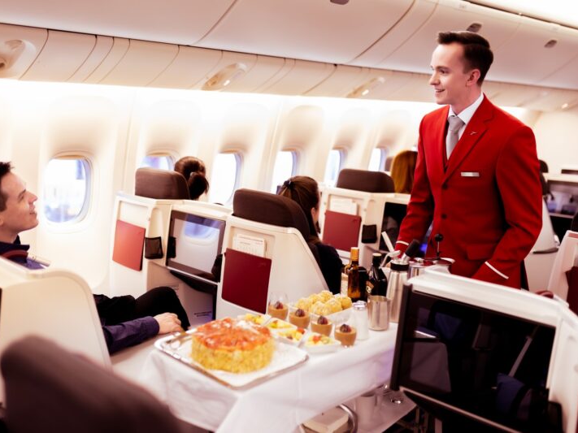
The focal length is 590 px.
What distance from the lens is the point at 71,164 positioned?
6.01 m

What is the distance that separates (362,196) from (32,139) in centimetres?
295

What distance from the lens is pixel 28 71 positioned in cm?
426

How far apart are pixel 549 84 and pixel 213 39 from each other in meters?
6.75

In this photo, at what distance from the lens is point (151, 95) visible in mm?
6208

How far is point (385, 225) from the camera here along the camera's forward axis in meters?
5.22

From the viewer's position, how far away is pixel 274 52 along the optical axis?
17.2 feet

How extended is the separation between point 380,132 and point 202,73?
604cm

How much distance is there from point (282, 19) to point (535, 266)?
3.28 m

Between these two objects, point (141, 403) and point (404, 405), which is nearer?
point (141, 403)

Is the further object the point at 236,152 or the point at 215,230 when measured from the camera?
the point at 236,152

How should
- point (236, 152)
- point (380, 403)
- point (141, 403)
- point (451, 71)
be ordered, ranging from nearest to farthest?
point (141, 403)
point (451, 71)
point (380, 403)
point (236, 152)

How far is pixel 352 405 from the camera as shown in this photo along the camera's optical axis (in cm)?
335

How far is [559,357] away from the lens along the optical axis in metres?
1.74

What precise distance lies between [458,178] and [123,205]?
103 inches

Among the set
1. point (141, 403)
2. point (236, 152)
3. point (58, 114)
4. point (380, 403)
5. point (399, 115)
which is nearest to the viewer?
point (141, 403)

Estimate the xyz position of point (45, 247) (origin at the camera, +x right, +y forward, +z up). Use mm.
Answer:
(-2379, 5710, -301)

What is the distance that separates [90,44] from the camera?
13.6ft

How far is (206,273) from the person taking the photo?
3.84 meters

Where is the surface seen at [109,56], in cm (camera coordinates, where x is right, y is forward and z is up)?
(-135, 439, 120)

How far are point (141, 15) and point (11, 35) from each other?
0.82 m

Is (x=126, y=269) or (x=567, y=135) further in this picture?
(x=567, y=135)

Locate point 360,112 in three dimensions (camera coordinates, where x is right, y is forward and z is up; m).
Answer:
(1.19, 9.83, 1.74)
